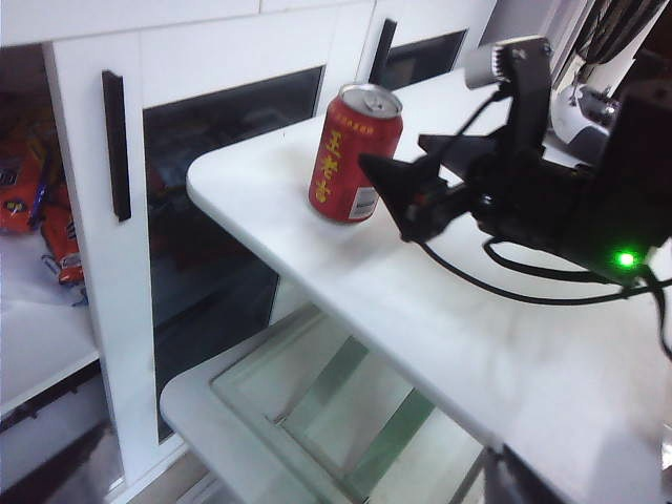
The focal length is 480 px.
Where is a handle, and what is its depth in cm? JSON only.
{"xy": [112, 83], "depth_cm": 37.6}
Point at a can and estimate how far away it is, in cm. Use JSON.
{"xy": [362, 121], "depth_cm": 36.7}
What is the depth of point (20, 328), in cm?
59.8
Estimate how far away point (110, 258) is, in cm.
50.4
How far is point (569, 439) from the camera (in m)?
0.327
